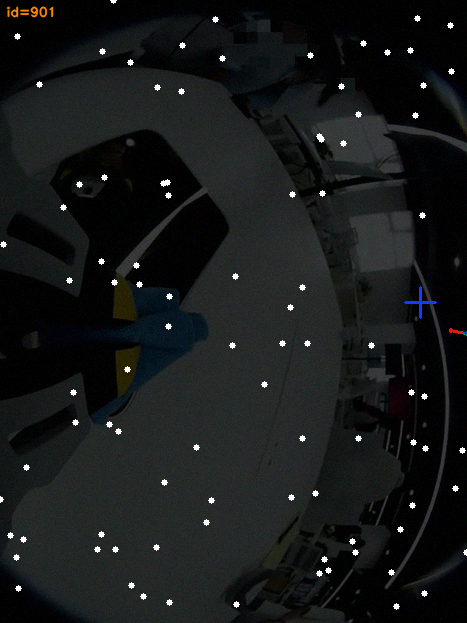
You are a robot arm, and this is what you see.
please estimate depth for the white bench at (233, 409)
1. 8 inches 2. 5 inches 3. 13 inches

1. 8 inches

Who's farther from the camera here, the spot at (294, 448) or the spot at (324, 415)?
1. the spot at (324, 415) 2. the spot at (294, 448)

1. the spot at (324, 415)

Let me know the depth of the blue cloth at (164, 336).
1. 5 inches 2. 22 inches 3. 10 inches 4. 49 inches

1. 5 inches

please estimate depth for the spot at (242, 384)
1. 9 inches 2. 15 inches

1. 9 inches

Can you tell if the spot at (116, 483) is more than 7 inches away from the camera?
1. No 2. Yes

1. No

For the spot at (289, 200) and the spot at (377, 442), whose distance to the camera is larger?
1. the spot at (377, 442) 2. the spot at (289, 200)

1. the spot at (377, 442)

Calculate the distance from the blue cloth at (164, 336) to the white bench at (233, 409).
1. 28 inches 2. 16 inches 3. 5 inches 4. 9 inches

3. 5 inches

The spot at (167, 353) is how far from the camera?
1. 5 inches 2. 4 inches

1. 5 inches

